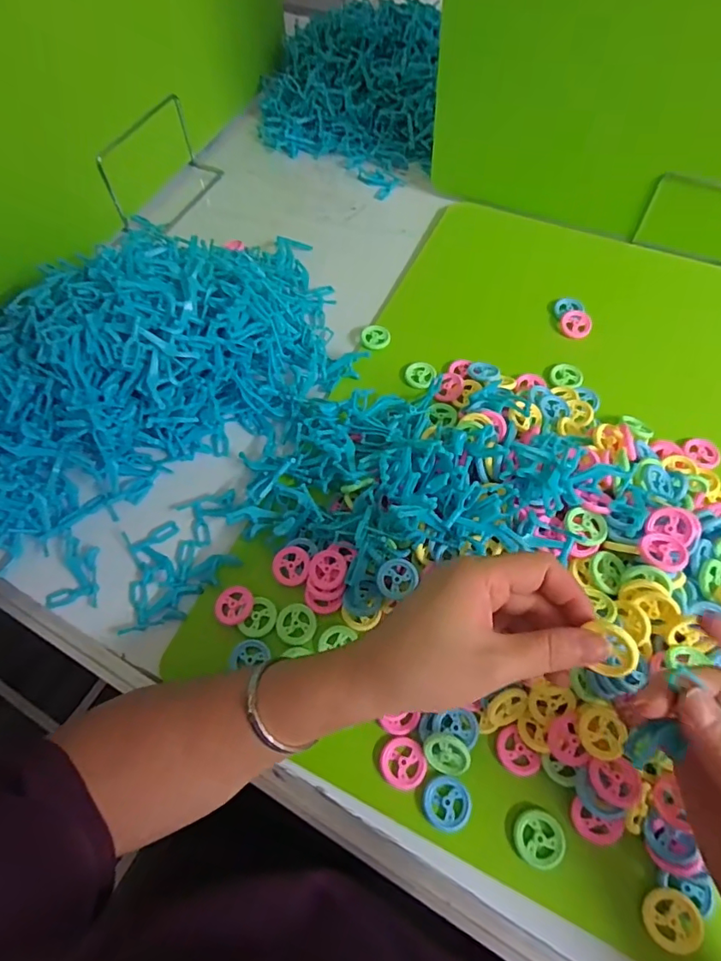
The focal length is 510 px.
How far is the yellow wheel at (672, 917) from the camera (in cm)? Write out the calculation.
Opposite edges: (672, 888), (672, 954)
True span ~ 3.8 cm
Span in the image = 954 - 888 = 66 px
Depth = focal length * true span / span in the image = 510 * 3.8 / 66 = 29.4 cm
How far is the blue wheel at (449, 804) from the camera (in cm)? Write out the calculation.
Opposite edges: (446, 775), (446, 833)
True span ~ 3.6 cm
Span in the image = 833 - 775 = 58 px
Depth = focal length * true span / span in the image = 510 * 3.6 / 58 = 31.7 cm
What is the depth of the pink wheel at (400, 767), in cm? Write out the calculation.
Opposite edges: (404, 736), (404, 791)
True span ~ 3.6 cm
Span in the image = 791 - 736 = 55 px
Depth = focal length * true span / span in the image = 510 * 3.6 / 55 = 33.4 cm
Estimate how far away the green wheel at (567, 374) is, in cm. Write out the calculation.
Opposite edges: (548, 377), (583, 377)
True span ~ 3.4 cm
Span in the image = 583 - 548 = 35 px
Depth = focal length * true span / span in the image = 510 * 3.4 / 35 = 49.5 cm
